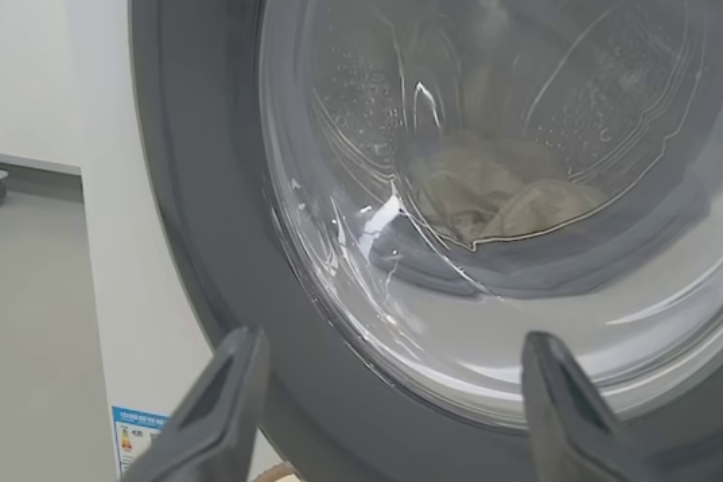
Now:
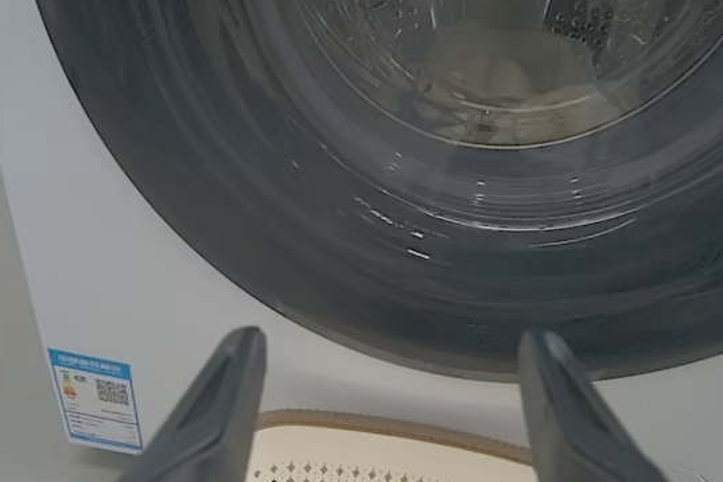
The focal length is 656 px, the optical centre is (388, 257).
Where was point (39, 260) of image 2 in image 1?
[112, 329]
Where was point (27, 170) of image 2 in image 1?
[110, 256]
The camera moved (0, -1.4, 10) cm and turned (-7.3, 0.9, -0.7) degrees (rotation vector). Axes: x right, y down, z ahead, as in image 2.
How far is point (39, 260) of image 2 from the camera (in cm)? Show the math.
Same point in image 1: (112, 329)
Lens distortion: small
Corrected for the turn = (112, 329) rotated by (7.3, -0.9, 0.7) degrees = (101, 242)
Disparity in x = 101 - 39 = 62 px
Pixels from centre = 101 - 388 = -287 px
Depth = (focal length * move right - pixels from centre * move ahead) / disparity = (656 * 0 - (-287) * 10) / 62 = (0 - (-2870)) / 62 = 2870 / 62 = 46.3 cm
